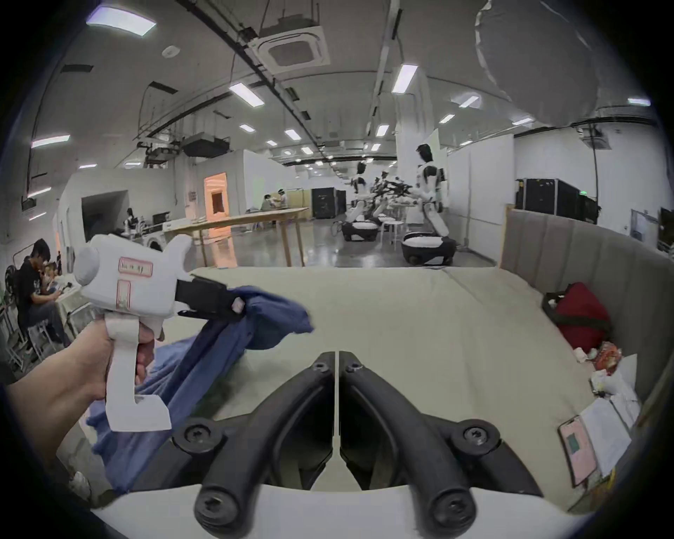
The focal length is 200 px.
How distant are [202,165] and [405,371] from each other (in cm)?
873.8

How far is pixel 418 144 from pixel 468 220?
3.32m

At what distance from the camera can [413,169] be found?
489.3cm

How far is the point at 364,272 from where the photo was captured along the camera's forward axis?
97.5 cm

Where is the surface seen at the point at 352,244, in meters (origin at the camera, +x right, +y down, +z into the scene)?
(0.297, -0.486, 3.715)

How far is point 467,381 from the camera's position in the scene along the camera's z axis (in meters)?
0.32

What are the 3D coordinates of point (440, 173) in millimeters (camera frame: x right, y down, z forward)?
(1215, -1139, 1968)

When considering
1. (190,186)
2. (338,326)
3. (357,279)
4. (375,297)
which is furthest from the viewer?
(190,186)

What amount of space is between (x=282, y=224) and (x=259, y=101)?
387.1cm

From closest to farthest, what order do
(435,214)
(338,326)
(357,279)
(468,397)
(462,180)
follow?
(468,397) < (338,326) < (357,279) < (435,214) < (462,180)

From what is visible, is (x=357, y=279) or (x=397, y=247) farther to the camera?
(x=397, y=247)

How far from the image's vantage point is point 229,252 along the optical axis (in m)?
4.05

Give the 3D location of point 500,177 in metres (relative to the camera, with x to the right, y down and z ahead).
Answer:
(2.124, -1.202, 1.825)

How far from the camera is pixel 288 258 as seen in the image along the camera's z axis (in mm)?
1929

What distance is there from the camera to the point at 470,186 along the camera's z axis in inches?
99.92

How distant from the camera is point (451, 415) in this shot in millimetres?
256

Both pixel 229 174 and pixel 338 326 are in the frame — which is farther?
pixel 229 174

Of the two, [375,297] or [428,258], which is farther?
[428,258]

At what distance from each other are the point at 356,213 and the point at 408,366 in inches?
139.67

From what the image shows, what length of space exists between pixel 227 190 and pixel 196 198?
146.9 centimetres

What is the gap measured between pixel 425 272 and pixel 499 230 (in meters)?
2.10

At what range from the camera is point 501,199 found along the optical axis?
1904 mm

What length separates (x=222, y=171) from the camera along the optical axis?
5919 millimetres
